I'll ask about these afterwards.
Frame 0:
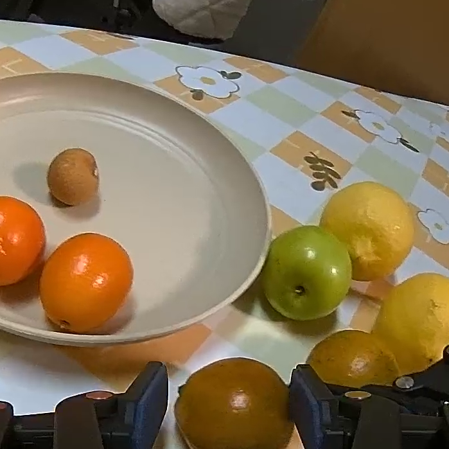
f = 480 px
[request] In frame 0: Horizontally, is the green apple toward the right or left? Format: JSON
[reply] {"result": "right"}
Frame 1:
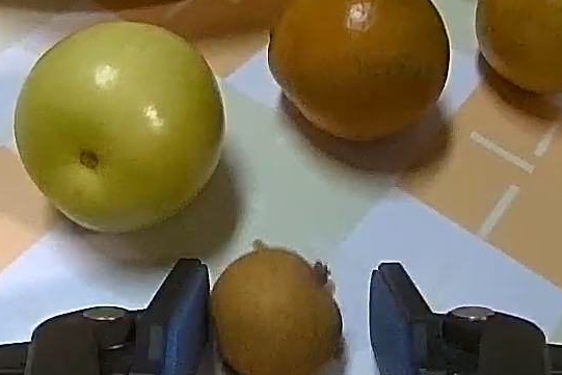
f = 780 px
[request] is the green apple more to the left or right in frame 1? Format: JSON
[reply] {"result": "left"}
